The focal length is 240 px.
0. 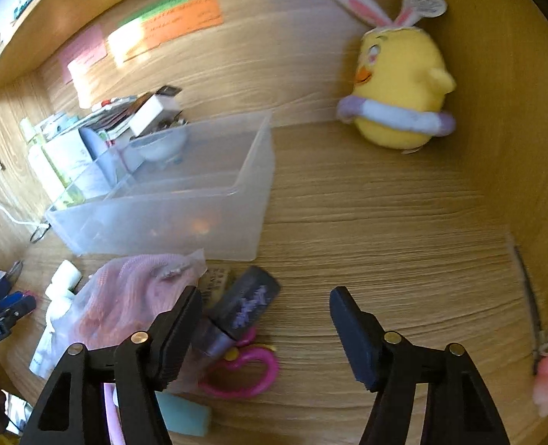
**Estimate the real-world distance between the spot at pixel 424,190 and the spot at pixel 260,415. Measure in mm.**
Approx. 247 mm.

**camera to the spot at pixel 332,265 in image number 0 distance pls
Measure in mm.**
Approx. 170 mm.

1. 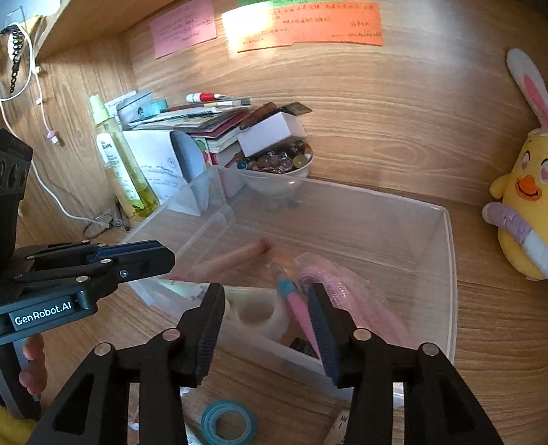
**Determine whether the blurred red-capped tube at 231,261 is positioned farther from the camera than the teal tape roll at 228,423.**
Yes.

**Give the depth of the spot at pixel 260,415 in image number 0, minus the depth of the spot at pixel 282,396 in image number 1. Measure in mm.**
-40 mm.

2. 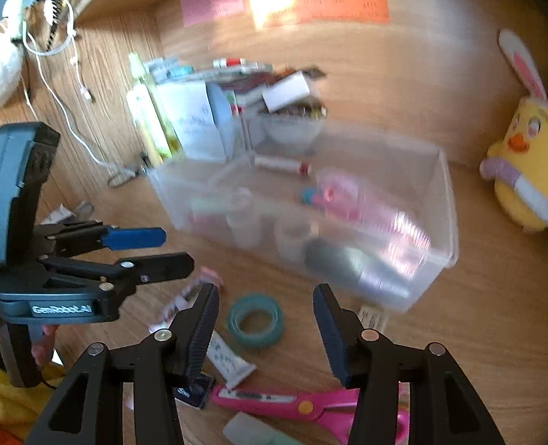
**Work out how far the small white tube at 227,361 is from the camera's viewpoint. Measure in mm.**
Approx. 135 mm.

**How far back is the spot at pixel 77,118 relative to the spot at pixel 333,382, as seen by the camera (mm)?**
Approx. 160 mm.

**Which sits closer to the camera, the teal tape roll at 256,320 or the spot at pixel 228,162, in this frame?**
The teal tape roll at 256,320.

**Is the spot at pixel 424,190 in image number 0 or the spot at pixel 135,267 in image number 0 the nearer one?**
The spot at pixel 135,267 in image number 0.

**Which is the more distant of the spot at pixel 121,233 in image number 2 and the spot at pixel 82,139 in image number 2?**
The spot at pixel 82,139 in image number 2.

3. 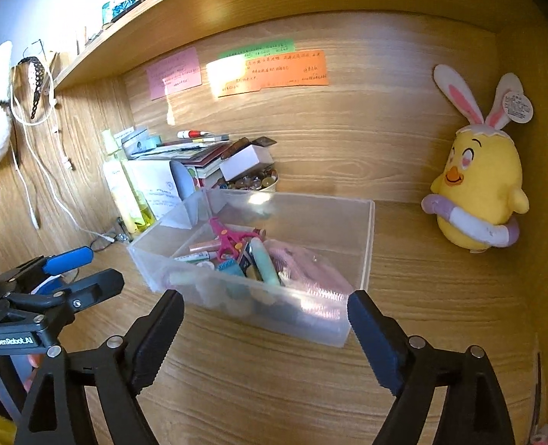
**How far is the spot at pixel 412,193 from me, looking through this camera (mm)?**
Approx. 376 mm.

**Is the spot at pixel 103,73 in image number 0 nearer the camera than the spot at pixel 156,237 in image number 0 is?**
No.

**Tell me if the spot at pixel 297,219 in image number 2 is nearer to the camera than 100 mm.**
No.

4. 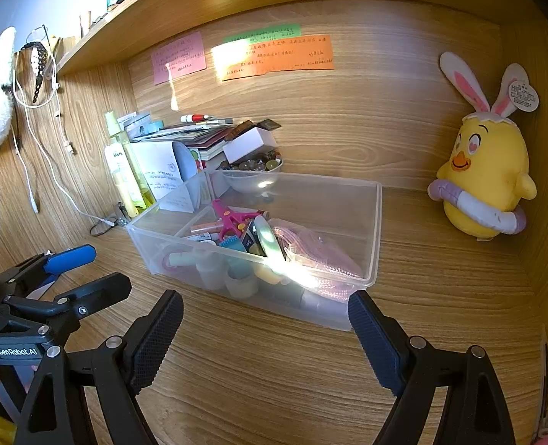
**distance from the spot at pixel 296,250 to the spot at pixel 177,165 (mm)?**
Approx. 247 mm.

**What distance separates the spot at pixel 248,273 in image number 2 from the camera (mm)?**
Approx. 202 mm.

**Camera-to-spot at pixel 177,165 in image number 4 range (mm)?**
Approx. 341 mm.

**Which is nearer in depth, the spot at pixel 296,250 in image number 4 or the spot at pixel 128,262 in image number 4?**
The spot at pixel 296,250 in image number 4.

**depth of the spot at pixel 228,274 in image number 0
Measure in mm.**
Approx. 175 mm.

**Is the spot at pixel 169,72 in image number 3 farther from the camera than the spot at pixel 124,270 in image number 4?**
Yes.

